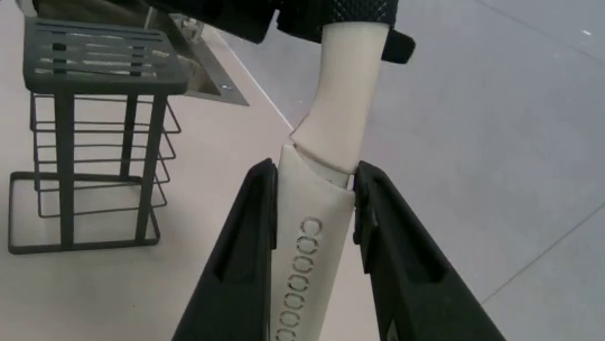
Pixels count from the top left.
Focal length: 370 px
So how far away from us is the spot at pixel (x=475, y=33) in this picture? Tell me briefly.

54.6 centimeters or so.

Checking: how far is the spot at pixel (x=540, y=237) from my camera right now? Answer in a sentence.

The depth is 47.5 centimeters.

Is the spot at pixel (x=565, y=268) out past 30 centimeters from the camera? Write 1 for yes and 0 for no.

1

Depth order question: does the spot at pixel (x=421, y=325) come after the spot at pixel (x=361, y=337) going away from the camera? Write 1 for yes and 0 for no.

0

closest to cam between the spot at pixel (x=212, y=42) and the spot at pixel (x=233, y=108)? Tell me briefly.

The spot at pixel (x=233, y=108), by the look of it.

how far is the spot at pixel (x=540, y=237) from the spot at pixel (x=421, y=325) in real life
Answer in a sentence.

That's roughly 49.8 centimeters.

What distance separates the spot at pixel (x=565, y=268) from the spot at pixel (x=361, y=337)? Tell me briefly.

Looks like 26.2 centimeters.

